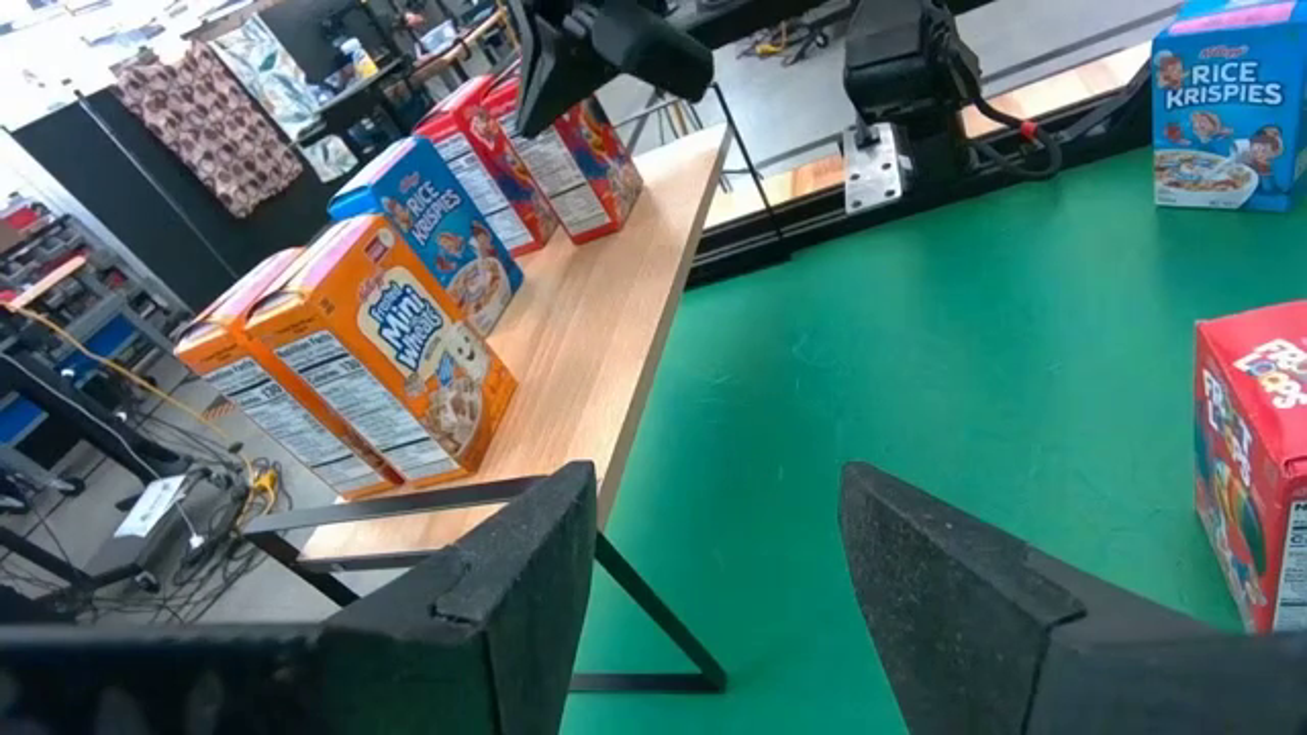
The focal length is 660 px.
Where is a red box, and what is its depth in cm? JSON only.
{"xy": [574, 156], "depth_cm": 45.4}
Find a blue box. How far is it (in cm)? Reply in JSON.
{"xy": [405, 186], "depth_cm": 41.5}
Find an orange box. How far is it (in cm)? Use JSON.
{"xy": [233, 360], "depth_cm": 30.8}
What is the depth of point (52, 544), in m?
3.207
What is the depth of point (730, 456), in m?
0.480
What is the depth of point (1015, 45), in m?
2.447
